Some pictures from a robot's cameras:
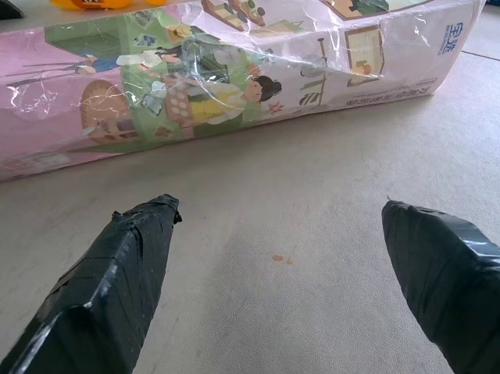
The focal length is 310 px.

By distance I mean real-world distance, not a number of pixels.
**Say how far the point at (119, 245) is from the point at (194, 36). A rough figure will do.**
0.12 metres

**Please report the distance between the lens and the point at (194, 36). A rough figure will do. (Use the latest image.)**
0.15 metres

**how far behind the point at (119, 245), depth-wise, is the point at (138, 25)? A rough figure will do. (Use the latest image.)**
0.09 metres

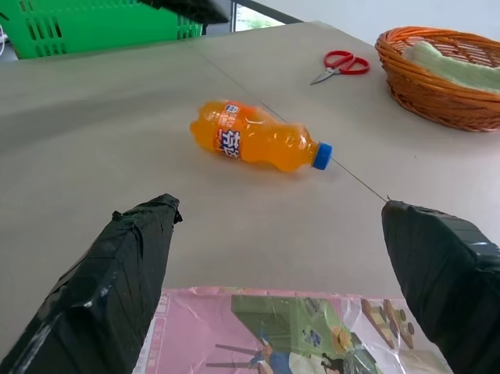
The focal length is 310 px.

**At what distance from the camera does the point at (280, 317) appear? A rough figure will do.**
0.18 metres

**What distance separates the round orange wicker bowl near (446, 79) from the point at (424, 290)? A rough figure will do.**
0.43 metres

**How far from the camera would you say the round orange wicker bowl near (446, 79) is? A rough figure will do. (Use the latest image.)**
0.41 metres

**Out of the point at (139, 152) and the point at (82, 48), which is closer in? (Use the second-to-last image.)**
The point at (82, 48)

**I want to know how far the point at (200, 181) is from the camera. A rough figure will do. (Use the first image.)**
0.16 metres

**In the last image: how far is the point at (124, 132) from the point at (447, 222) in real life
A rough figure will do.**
0.38 metres

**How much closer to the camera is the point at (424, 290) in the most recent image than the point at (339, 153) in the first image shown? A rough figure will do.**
0.09 metres

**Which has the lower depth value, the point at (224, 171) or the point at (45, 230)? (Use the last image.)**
The point at (45, 230)

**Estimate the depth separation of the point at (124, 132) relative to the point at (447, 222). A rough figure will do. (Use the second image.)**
0.31 metres

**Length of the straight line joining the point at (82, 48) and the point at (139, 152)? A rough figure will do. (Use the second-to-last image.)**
0.06 metres

